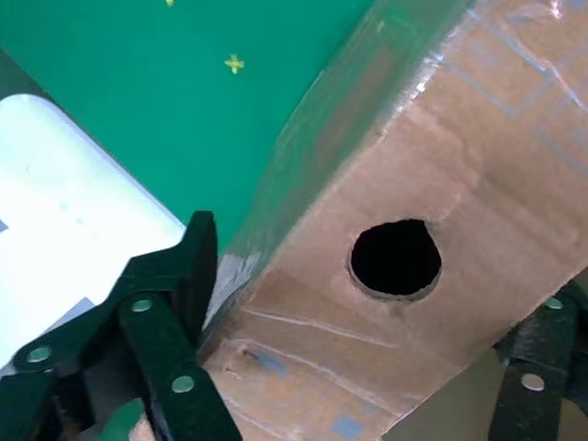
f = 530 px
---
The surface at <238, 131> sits 14.8 inches from the camera.
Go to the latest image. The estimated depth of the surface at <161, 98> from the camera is 15.0 inches.
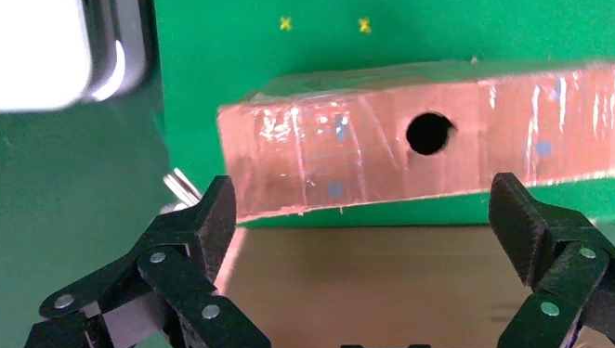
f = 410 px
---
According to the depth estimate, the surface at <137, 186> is 18.6 inches from the camera.
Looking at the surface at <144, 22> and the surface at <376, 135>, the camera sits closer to the surface at <376, 135>.
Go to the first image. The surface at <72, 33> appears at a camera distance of 15.0 inches.
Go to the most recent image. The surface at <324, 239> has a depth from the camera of 16.7 inches.
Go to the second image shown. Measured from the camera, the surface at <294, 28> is 15.2 inches away.
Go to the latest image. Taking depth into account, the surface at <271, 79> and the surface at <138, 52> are 5.2 inches apart.
